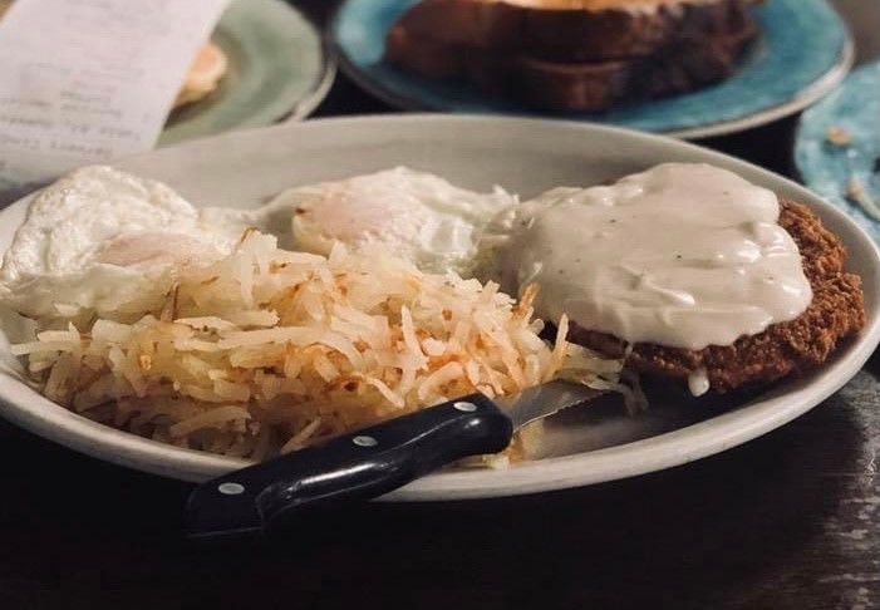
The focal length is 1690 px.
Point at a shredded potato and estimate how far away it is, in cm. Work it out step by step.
Location: (294, 348)
Edges: (28, 363), (620, 363)
Span in pixels = 620 − 28 = 592 px
Real span ≈ 17.8 cm
Depth = focal length × real span ÷ span in pixels = 1690 × 17.8 ÷ 592 = 50.8 cm
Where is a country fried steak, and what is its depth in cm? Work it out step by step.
Location: (775, 339)
Edges: (639, 372), (860, 279)
Span in pixels = √((860 − 639)² + (372 − 279)²) = 240 px
Real span ≈ 7.4 cm
Depth = focal length × real span ÷ span in pixels = 1690 × 7.4 ÷ 240 = 52.1 cm
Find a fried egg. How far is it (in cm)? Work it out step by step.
Location: (396, 217)
Edges: (270, 205), (511, 205)
Span in pixels = 511 − 270 = 241 px
Real span ≈ 8.7 cm
Depth = focal length × real span ÷ span in pixels = 1690 × 8.7 ÷ 241 = 61.0 cm
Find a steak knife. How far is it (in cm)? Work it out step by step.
Location: (370, 460)
Edges: (190, 520), (596, 392)
Span in pixels = √((596 − 190)² + (520 − 392)²) = 426 px
Real span ≈ 11.6 cm
Depth = focal length × real span ÷ span in pixels = 1690 × 11.6 ÷ 426 = 46.0 cm
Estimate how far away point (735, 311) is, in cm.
52.3
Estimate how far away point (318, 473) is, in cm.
45.4
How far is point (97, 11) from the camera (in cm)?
76.1
